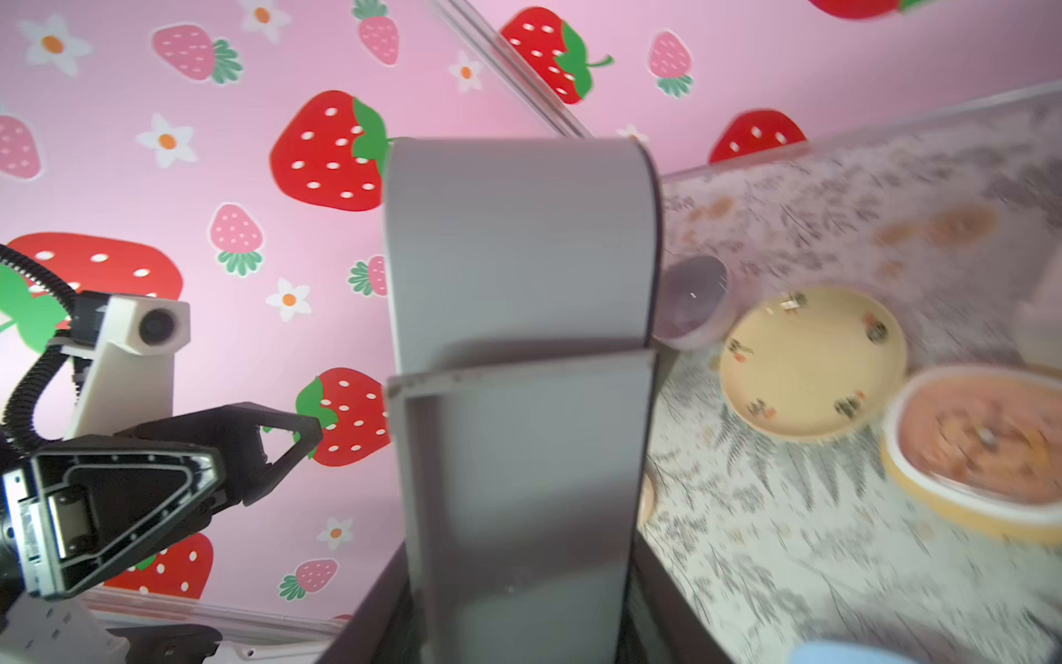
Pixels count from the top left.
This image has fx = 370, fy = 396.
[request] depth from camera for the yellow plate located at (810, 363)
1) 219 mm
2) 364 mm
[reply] 2
